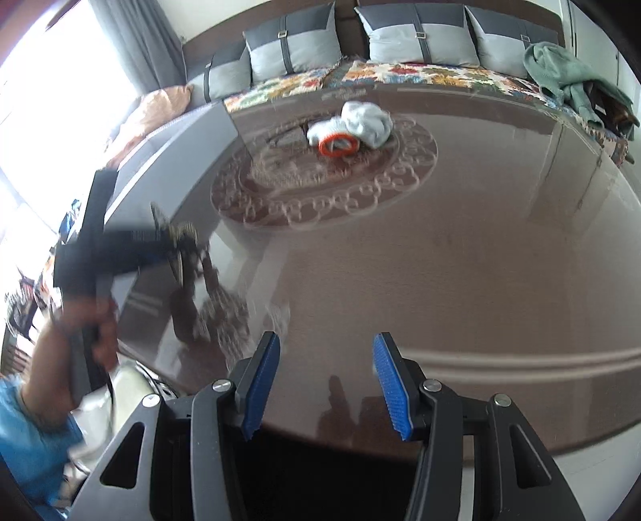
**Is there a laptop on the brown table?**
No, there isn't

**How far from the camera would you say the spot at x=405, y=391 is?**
7.6 centimetres.

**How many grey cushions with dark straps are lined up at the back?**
Four

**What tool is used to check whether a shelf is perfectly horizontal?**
A spirit level

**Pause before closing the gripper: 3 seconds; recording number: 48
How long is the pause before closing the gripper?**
3 seconds

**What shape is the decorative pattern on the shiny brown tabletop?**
Round, like a medallion

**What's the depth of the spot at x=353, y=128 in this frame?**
29.3 centimetres.

